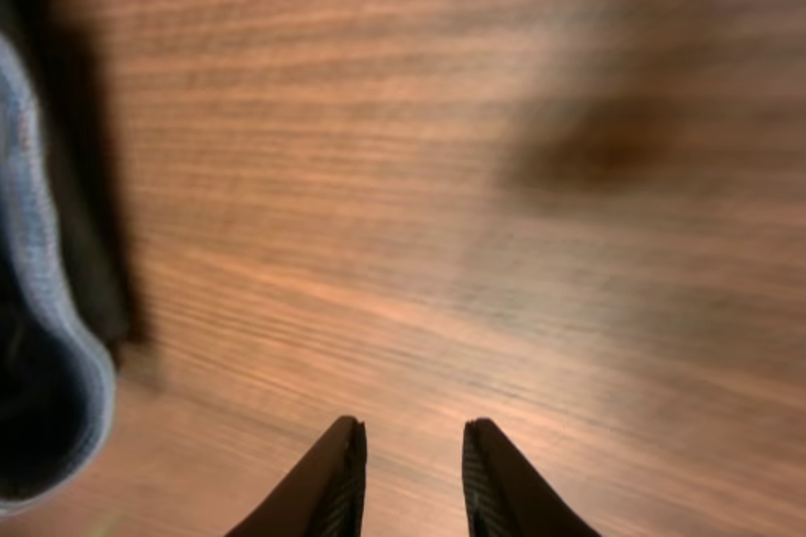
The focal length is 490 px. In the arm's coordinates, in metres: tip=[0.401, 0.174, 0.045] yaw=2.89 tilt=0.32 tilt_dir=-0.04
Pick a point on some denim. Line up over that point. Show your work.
Denim: pixel (12, 181)
Where the gripper would land: (469, 302)
Gap right in the picture ≈ -0.157 m
Gap up in the picture ≈ 0.023 m
Picture right, in the arm's axes = (cos(yaw), sin(yaw)) = (cos(2.89), sin(2.89)) = (-0.969, 0.249)
Picture up, in the arm's axes = (-sin(yaw), cos(yaw)) = (-0.249, -0.969)
Move = gap right × picture right + gap up × picture up = -0.157 × (-0.969, 0.249) + 0.023 × (-0.249, -0.969) = (0.146, -0.061) m
Goal = tip + move = (0.401, 0.174) + (0.146, -0.061) = (0.547, 0.113) m
Length of the move = √(0.146² + (-0.061)²) = 0.158 m
Lined up before the move (within 0.02 m)? 0.158 ≥ 0.02, so no
